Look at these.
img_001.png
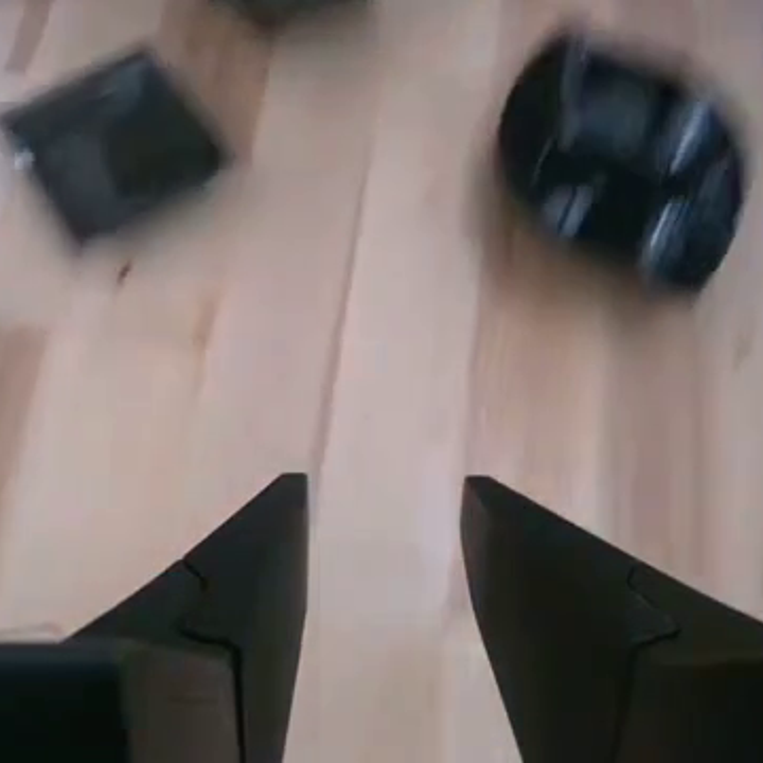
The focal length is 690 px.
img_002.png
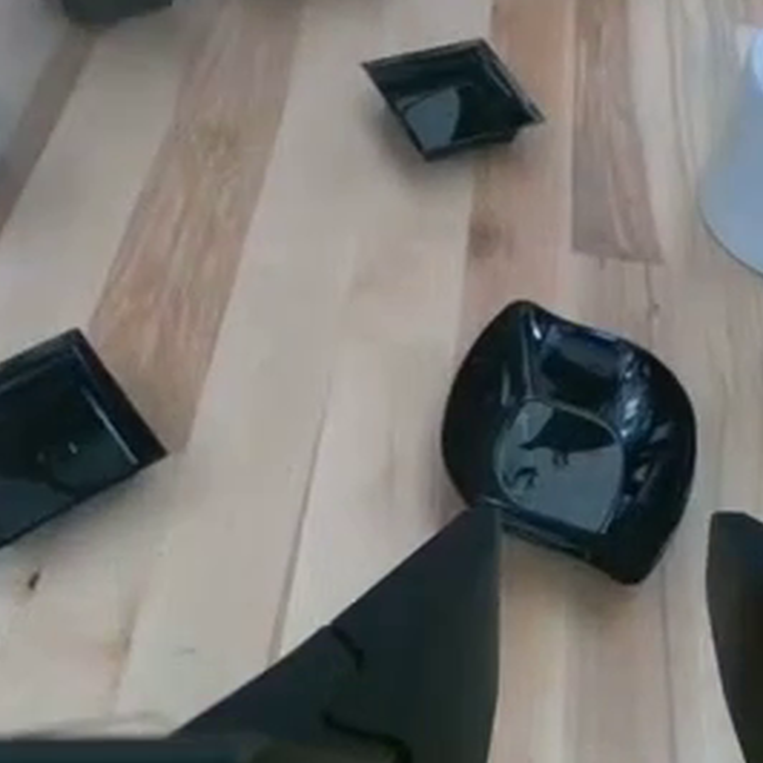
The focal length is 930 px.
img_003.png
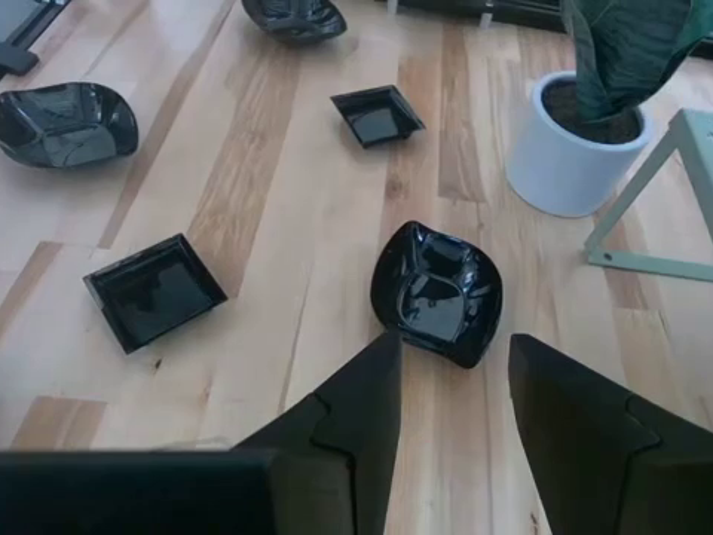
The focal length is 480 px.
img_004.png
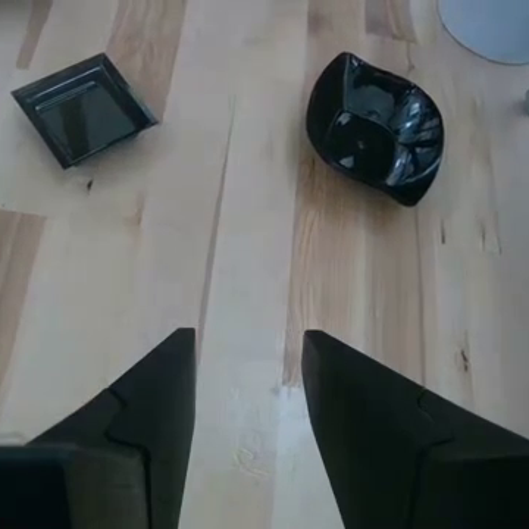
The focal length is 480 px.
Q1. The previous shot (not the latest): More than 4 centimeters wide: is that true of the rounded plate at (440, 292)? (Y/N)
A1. Y

